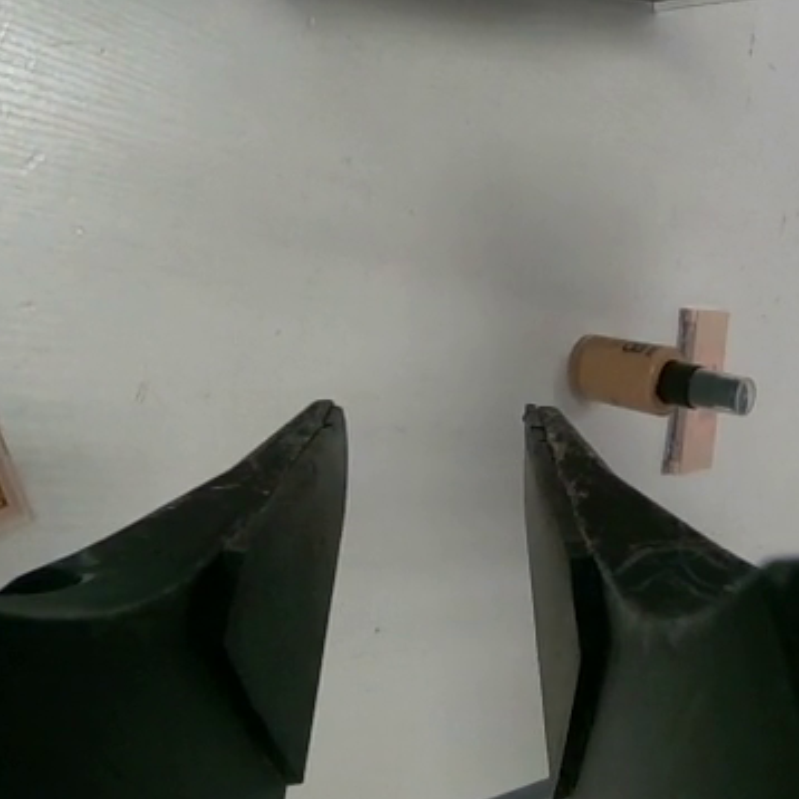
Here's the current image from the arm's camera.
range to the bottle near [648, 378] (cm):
44
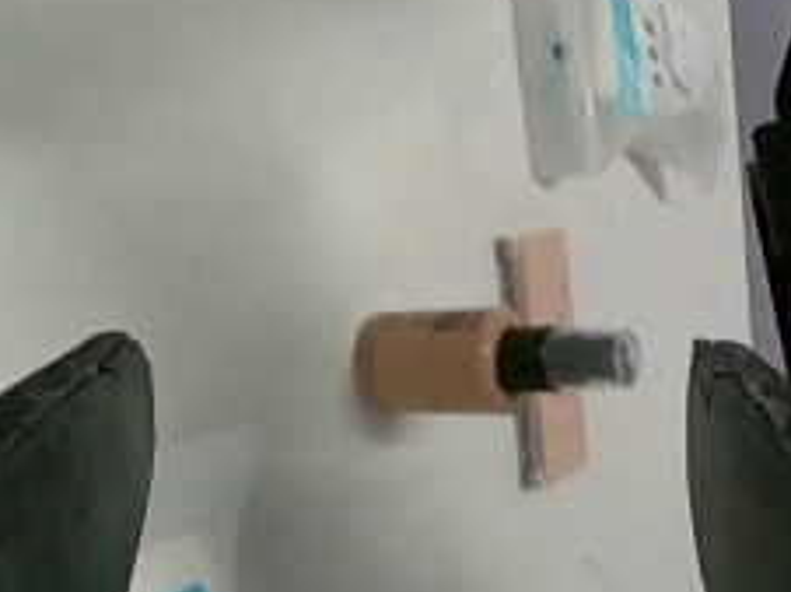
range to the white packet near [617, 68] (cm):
60
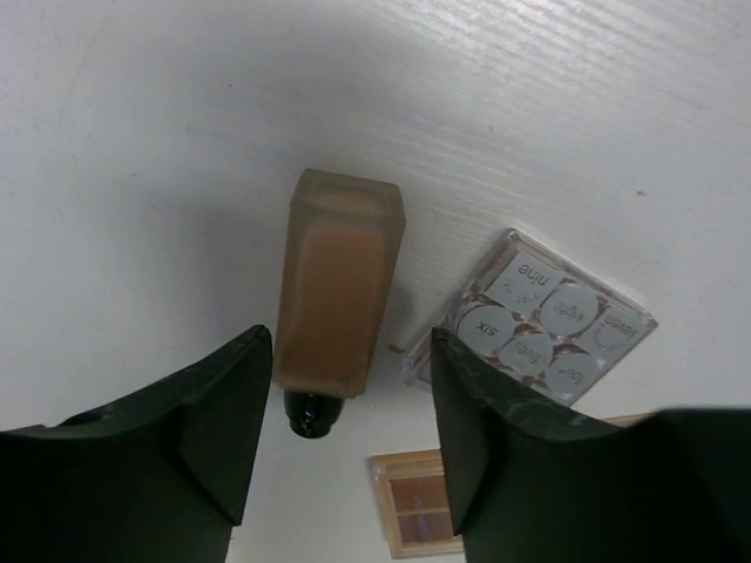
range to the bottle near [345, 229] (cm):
13
